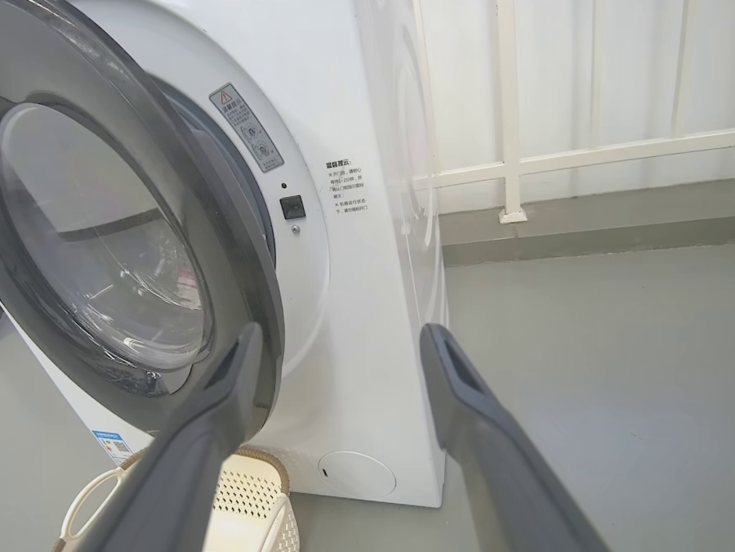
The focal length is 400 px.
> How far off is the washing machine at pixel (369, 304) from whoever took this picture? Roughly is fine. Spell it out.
thirty-seven centimetres
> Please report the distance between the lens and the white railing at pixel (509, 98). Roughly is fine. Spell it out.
ninety-one centimetres
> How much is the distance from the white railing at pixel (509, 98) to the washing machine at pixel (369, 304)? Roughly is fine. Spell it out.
seventy-five centimetres
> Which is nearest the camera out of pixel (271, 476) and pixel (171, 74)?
pixel (171, 74)
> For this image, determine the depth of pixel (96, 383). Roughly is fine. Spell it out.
forty-five centimetres
